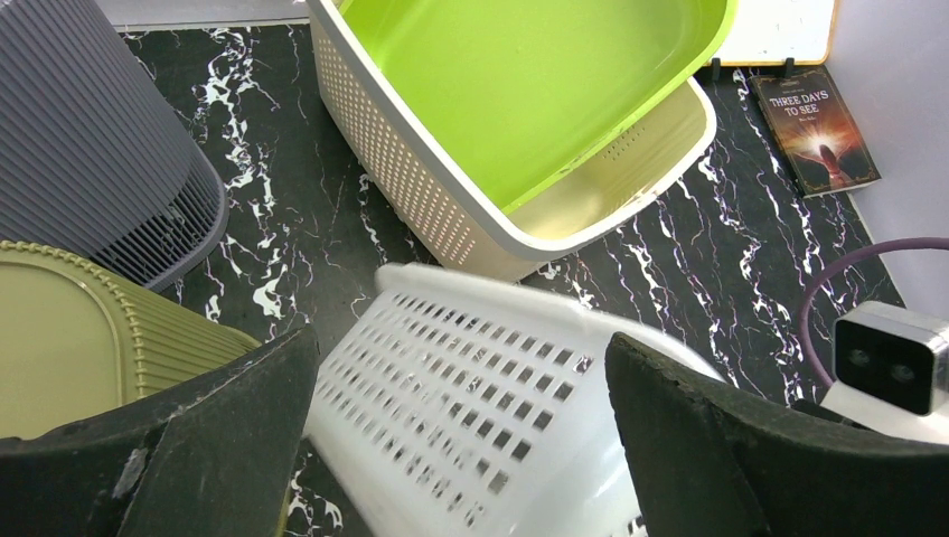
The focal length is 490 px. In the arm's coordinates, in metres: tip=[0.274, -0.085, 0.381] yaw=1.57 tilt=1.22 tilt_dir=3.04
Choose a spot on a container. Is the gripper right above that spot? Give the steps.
Container: at (106, 344)
Spot straight below the gripper: (370, 406)
Gap right in the image ≈ -0.127 m
Gap up in the image ≈ 0.005 m
Image right, in the arm's axes = (cos(yaw), sin(yaw)) = (cos(1.57), sin(1.57)) = (0.001, 1.000)
Image up, in the arm's axes = (-sin(yaw), cos(yaw)) = (-1.000, 0.001)
Move = gap right × image right + gap up × image up = -0.127 × (0.001, 1.000) + 0.005 × (-1.000, 0.001) = (-0.005, -0.127) m
Goal = tip + move = (0.274, -0.085) + (-0.005, -0.127) = (0.269, -0.212) m
Length of the move = √((-0.005)² + (-0.127)²) = 0.127 m
Lined up (within 0.02 m)? 0.127 ≥ 0.02, so no
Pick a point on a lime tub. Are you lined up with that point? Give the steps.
Lime tub: at (525, 78)
Spot straight below the gripper: (370, 406)
Gap right in the image ≈ 0.131 m
Gap up in the image ≈ 0.329 m
Image right, in the arm's axes = (cos(yaw), sin(yaw)) = (cos(1.57), sin(1.57)) = (0.001, 1.000)
Image up, in the arm's axes = (-sin(yaw), cos(yaw)) = (-1.000, 0.001)
Move = gap right × image right + gap up × image up = 0.131 × (0.001, 1.000) + 0.329 × (-1.000, 0.001) = (-0.329, 0.131) m
Goal = tip + move = (0.274, -0.085) + (-0.329, 0.131) = (-0.055, 0.046) m
Length of the move = √((-0.329)² + 0.131²) = 0.354 m
Lined up (within 0.02 m)? 0.354 ≥ 0.02, so no
